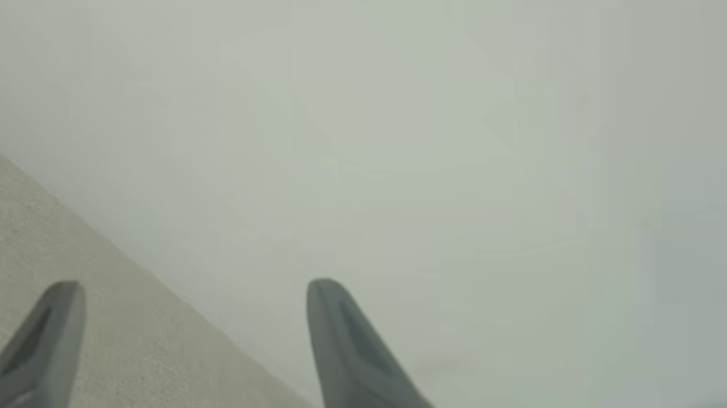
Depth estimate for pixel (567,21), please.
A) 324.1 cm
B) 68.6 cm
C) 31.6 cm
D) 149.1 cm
B)
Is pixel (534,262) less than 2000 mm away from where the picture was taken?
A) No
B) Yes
B)
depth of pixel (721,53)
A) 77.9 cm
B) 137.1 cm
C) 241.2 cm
A)
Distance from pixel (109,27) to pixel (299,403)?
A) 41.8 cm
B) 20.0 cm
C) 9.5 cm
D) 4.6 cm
A)
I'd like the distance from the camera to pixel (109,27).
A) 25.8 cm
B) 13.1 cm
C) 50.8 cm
C)
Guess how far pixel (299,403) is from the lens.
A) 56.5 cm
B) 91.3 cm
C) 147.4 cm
A)
